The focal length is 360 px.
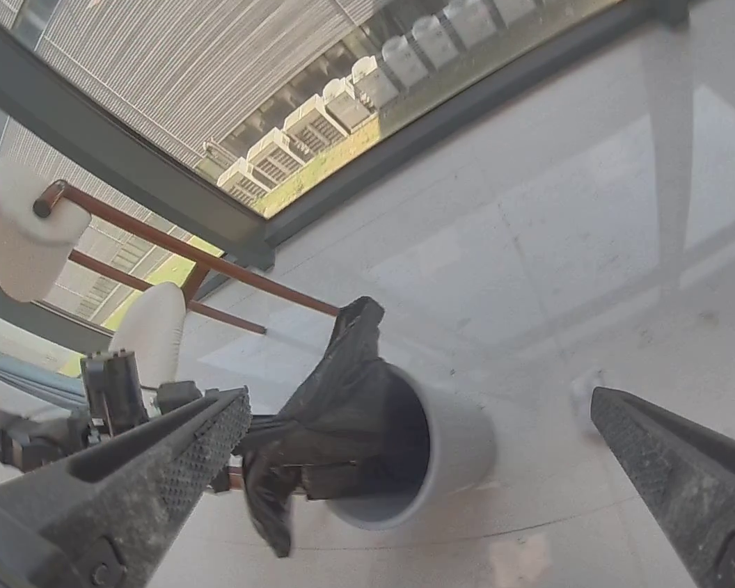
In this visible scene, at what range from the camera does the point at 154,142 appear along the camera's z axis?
2.949 feet

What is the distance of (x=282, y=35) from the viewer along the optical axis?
69.2 cm

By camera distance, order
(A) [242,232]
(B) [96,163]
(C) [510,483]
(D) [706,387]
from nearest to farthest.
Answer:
(D) [706,387], (C) [510,483], (B) [96,163], (A) [242,232]

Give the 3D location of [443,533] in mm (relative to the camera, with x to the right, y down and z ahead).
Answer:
(125, 447, 607)

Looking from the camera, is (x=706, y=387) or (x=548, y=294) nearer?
(x=706, y=387)

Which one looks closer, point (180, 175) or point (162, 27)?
point (162, 27)

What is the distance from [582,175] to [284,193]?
0.912 m

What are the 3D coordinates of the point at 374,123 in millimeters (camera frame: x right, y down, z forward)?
(10, -482, 945)

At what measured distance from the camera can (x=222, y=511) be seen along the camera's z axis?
101.7 cm

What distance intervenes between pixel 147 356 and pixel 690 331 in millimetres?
874

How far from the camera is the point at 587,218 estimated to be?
0.586 metres

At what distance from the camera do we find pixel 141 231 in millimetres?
571

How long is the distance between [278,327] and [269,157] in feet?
1.688

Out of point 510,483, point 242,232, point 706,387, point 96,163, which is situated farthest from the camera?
point 242,232

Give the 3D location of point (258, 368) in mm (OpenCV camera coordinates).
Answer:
(-330, 229, 1092)

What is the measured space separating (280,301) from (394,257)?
1.426ft

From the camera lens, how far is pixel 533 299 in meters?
0.634

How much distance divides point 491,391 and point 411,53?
0.804 metres

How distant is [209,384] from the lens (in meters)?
1.260

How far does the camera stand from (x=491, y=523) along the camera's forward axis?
563mm

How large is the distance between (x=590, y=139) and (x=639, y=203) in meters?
0.191

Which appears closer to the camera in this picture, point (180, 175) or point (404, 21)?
point (404, 21)

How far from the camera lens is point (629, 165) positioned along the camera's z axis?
0.545 meters
